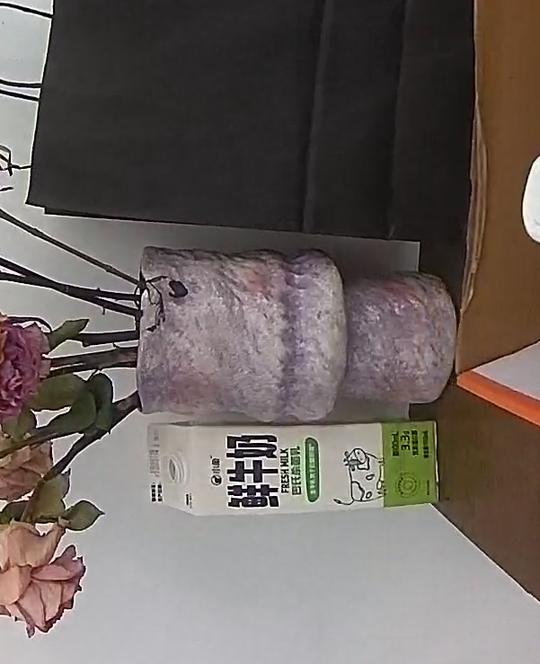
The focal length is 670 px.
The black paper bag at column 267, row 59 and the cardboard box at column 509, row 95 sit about 18.8 centimeters from each other.
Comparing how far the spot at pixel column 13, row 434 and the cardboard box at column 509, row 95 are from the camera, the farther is the spot at pixel column 13, row 434.
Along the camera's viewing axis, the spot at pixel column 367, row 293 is 51.4 centimeters out.
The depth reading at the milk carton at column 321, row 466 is 52.8 centimeters.
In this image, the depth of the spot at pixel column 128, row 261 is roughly 55.5 centimeters.
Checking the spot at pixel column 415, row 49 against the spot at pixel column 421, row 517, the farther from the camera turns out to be the spot at pixel column 421, row 517.
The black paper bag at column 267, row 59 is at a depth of 44.8 centimeters.
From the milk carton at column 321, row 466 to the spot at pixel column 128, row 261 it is 22.9 centimeters.
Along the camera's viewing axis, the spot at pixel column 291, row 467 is 52.5 centimeters out.
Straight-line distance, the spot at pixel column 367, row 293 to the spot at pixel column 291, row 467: 15.0 centimeters.
